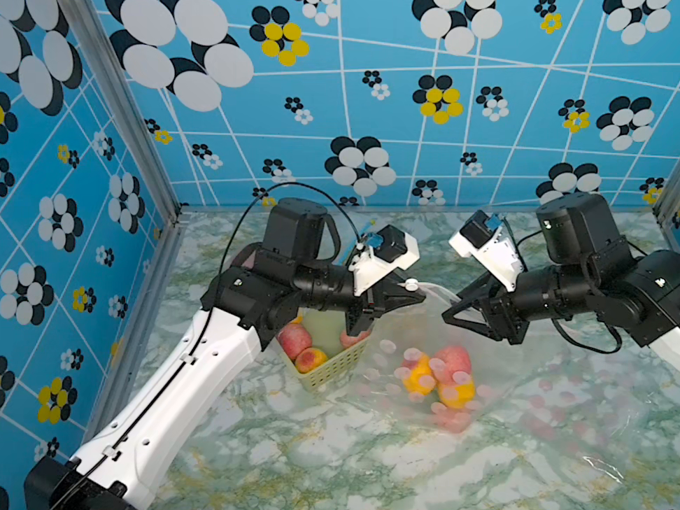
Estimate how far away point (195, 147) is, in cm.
113.8
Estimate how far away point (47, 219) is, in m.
0.83
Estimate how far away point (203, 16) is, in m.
0.91
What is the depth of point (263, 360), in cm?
97.8
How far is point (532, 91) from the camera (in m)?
1.04
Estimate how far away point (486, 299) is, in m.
0.58
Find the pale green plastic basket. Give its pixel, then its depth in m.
(327, 329), 1.002 m
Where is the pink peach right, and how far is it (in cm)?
(454, 358), 77.9 cm
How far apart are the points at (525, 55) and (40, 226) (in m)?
0.89
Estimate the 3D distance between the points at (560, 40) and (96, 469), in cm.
96.4
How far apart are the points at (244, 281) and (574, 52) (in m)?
0.78
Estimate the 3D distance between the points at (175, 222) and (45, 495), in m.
0.92
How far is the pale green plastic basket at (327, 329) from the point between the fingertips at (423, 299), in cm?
37.3
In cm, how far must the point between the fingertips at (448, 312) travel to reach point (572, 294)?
16.9
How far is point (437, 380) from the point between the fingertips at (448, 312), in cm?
18.3
